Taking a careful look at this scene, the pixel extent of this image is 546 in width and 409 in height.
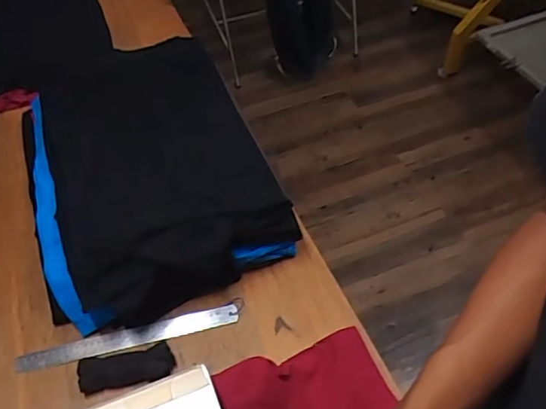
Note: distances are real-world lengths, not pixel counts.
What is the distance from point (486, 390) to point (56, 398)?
576 millimetres

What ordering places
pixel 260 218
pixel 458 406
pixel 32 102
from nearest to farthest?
pixel 458 406, pixel 260 218, pixel 32 102

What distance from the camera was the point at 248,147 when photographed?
2.961 ft

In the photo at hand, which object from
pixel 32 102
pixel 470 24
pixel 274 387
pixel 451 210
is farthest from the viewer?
pixel 470 24

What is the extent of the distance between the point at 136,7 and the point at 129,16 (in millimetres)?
34

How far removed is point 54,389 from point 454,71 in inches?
86.99

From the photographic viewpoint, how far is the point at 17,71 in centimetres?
136.3

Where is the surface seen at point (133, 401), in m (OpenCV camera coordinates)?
(-0.147, 0.208, 0.548)

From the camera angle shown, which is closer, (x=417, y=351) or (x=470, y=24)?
(x=417, y=351)

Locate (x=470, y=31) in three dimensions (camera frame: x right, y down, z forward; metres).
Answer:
(0.879, -0.773, 2.313)

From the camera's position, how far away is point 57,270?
784 mm

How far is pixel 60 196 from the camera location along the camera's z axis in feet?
2.774

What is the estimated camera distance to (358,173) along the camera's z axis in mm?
2021

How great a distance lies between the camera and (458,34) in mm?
2318

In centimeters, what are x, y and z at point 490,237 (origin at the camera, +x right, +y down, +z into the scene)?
(76.1, 11.6, 181.6)

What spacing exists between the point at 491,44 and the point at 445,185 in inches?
27.29

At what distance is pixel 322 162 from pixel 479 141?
2.143 feet

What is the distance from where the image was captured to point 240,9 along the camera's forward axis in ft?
8.452

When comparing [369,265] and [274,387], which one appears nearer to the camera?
[274,387]

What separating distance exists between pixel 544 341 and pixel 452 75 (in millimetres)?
2225

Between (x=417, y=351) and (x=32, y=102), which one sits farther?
(x=417, y=351)

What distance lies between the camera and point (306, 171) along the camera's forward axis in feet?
6.670

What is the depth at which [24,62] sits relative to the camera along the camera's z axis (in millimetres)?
1360
